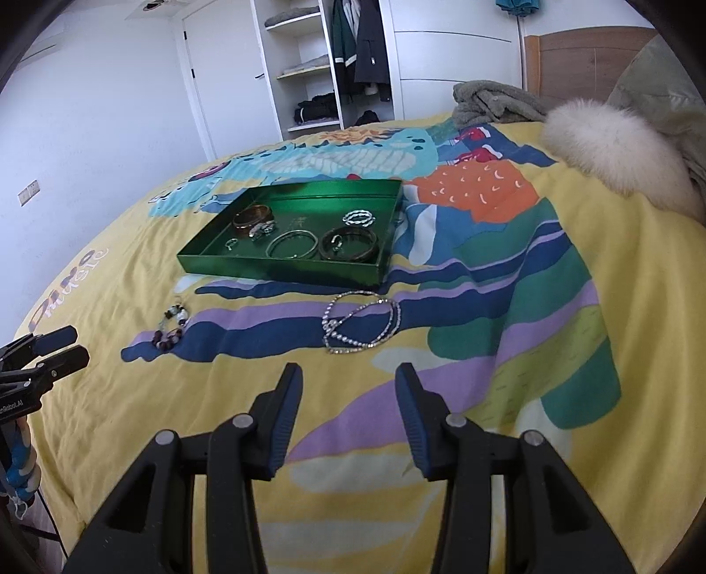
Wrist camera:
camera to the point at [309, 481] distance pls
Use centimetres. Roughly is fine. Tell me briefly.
About 15 cm from the camera.

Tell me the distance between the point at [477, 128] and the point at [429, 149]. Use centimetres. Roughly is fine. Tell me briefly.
15 cm or so.

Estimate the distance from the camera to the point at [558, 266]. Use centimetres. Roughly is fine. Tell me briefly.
Depth: 19 cm.

